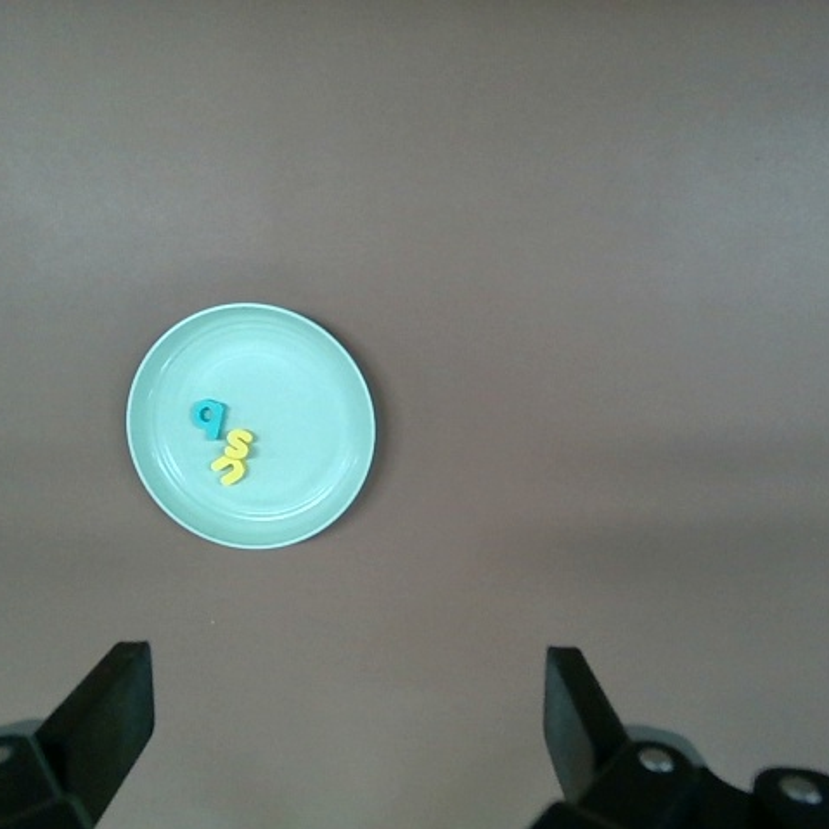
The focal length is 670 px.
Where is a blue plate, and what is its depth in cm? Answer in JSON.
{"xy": [288, 385], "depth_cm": 54.4}
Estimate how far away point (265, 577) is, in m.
0.58
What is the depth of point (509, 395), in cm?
54.7
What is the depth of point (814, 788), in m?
0.09
